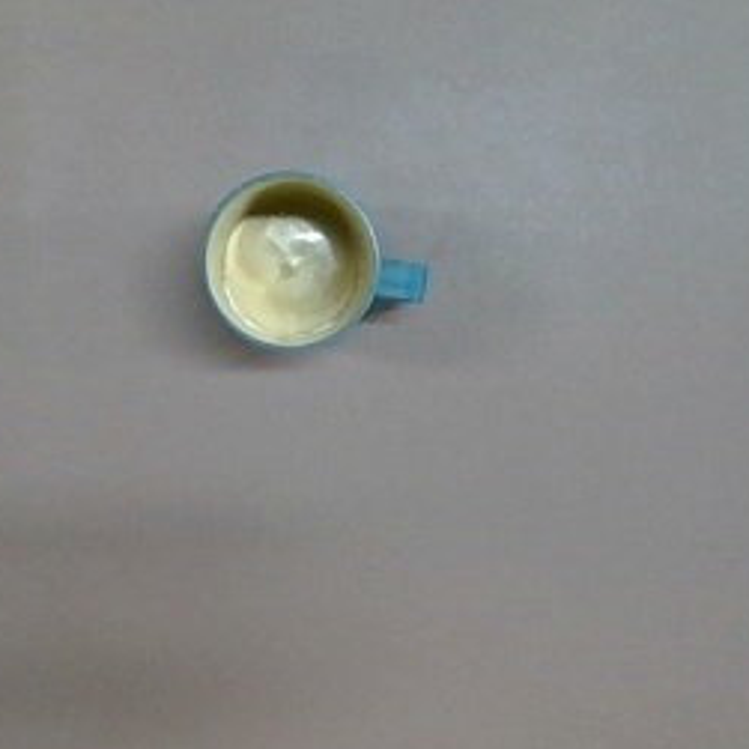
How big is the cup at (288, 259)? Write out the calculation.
Actual size ≈ 8.8 cm
Endpoints: (209, 294), (370, 224)
Apparent size = √((370 - 209)² + (294 - 224)²) = 176 px
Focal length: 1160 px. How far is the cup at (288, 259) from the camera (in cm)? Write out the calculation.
Depth = focal length × actual size / apparent size = 1160 × 8.8 / 176 = 58.0 cm
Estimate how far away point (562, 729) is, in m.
0.667
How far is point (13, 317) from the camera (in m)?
0.632
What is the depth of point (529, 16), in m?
0.598
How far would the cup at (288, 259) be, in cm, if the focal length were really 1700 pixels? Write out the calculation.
Depth = focal length × actual size / apparent size = 1700 × 8.8 / 176 = 85.0 cm
